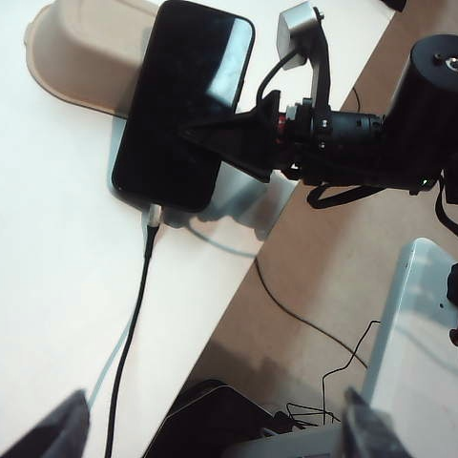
The axial distance from the jaws to the phone near (184, 104) is 30.5 cm.
Taken left-right from the claw, the phone near (184, 104) is located 5.5 cm left.
